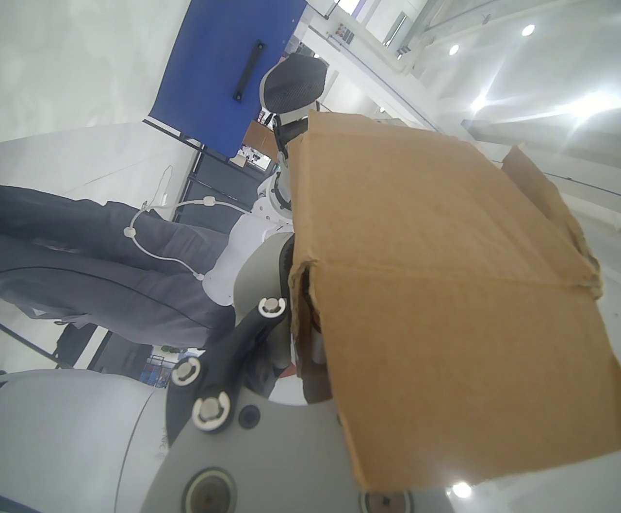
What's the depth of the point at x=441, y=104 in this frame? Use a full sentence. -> The distance from the camera to the point at x=441, y=104 is 499.2 centimetres.
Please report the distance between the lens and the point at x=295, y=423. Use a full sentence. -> The point at x=295, y=423 appears at a camera distance of 5.7 centimetres.
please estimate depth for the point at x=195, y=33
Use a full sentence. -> The z-distance from the camera to the point at x=195, y=33 is 44.0 centimetres.
